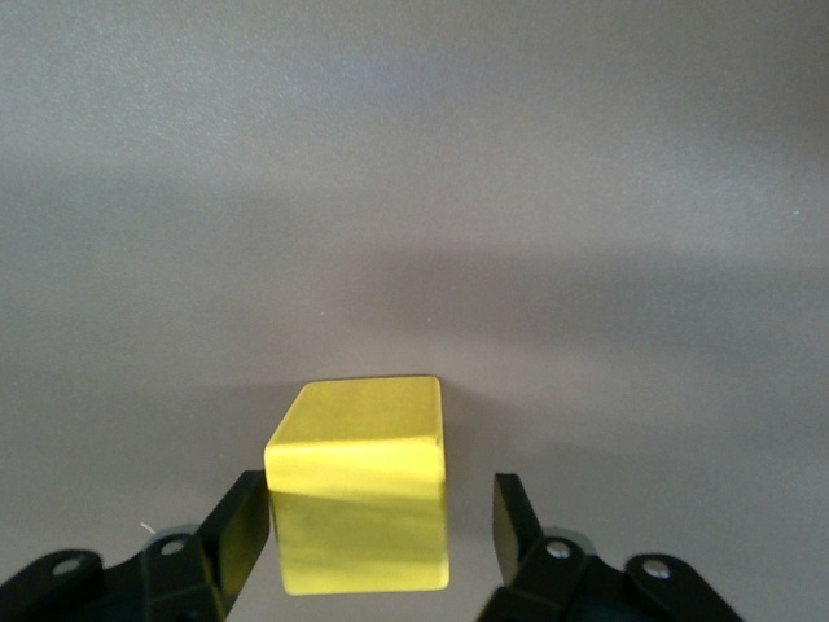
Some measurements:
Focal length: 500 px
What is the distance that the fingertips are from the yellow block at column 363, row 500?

2.8 centimetres.

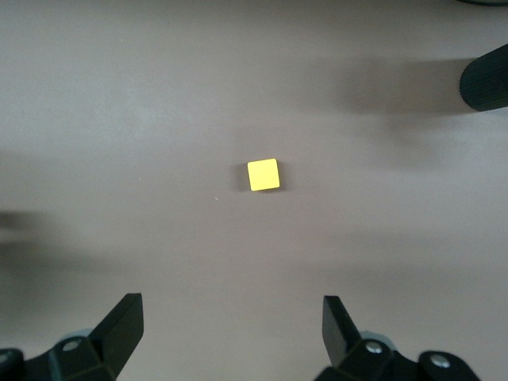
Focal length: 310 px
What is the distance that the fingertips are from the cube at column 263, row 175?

37.4 centimetres.

